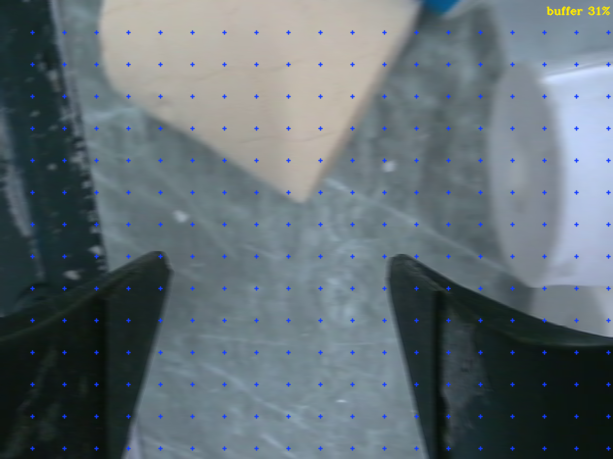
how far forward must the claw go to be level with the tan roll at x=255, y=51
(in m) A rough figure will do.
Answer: 0.05 m from the fingertips.
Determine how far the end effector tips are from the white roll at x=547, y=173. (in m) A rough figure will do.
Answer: The fingertips are 0.11 m from the white roll at x=547, y=173.
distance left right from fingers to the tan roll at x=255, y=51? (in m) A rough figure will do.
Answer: Maybe 0.01 m to the left.
